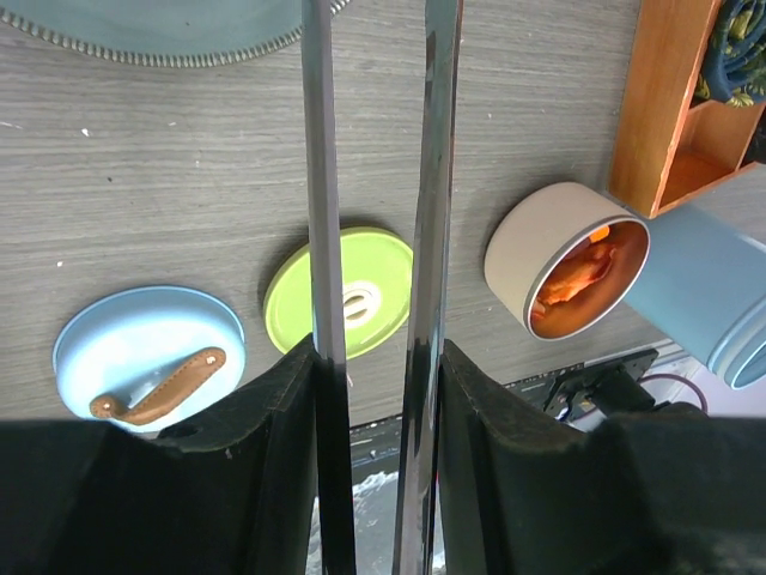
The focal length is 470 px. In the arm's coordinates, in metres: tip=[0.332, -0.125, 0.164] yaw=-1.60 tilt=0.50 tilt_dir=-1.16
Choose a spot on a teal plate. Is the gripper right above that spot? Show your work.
Teal plate: at (147, 32)
Going straight down, the gripper lands at: (256, 164)
Gap right in the picture ≈ -0.038 m
Gap up in the picture ≈ 0.071 m
Picture right, in the arm's axes = (cos(yaw), sin(yaw)) = (cos(-1.60), sin(-1.60)) = (-0.029, -1.000)
Picture up, in the arm's axes = (-sin(yaw), cos(yaw)) = (1.000, -0.029)
Move = gap right * picture right + gap up * picture up = -0.038 * (-0.029, -1.000) + 0.071 * (1.000, -0.029) = (0.072, 0.036) m
Target = tip + move = (0.332, -0.125) + (0.072, 0.036) = (0.404, -0.089) m
Distance to move = sqrt(0.072^2 + 0.036^2) = 0.080 m
Lined up (within 0.02 m)? 0.080 >= 0.02, so no
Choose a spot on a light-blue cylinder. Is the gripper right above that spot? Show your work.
Light-blue cylinder: at (700, 286)
Going straight down, the gripper lands at: (256, 164)
Gap right in the picture ≈ 0.312 m
Gap up in the picture ≈ -0.120 m
Picture right, in the arm's axes = (cos(yaw), sin(yaw)) = (cos(-1.60), sin(-1.60)) = (-0.029, -1.000)
Picture up, in the arm's axes = (-sin(yaw), cos(yaw)) = (1.000, -0.029)
Move = gap right * picture right + gap up * picture up = 0.312 * (-0.029, -1.000) + (-0.120) * (1.000, -0.029) = (-0.129, -0.309) m
Target = tip + move = (0.332, -0.125) + (-0.129, -0.309) = (0.203, -0.434) m
Distance to move = sqrt((-0.129)^2 + (-0.309)^2) = 0.335 m
Lined up (within 0.02 m)? 0.335 >= 0.02, so no
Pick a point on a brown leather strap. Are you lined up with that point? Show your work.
Brown leather strap: at (206, 362)
Going straight down, the gripper lands at: (256, 164)
Gap right in the picture ≈ -0.054 m
Gap up in the picture ≈ -0.110 m
Picture right, in the arm's axes = (cos(yaw), sin(yaw)) = (cos(-1.60), sin(-1.60)) = (-0.029, -1.000)
Picture up, in the arm's axes = (-sin(yaw), cos(yaw)) = (1.000, -0.029)
Move = gap right * picture right + gap up * picture up = -0.054 * (-0.029, -1.000) + (-0.110) * (1.000, -0.029) = (-0.108, 0.057) m
Target = tip + move = (0.332, -0.125) + (-0.108, 0.057) = (0.224, -0.068) m
Distance to move = sqrt((-0.108)^2 + 0.057^2) = 0.122 m
Lined up (within 0.02 m)? 0.122 >= 0.02, so no
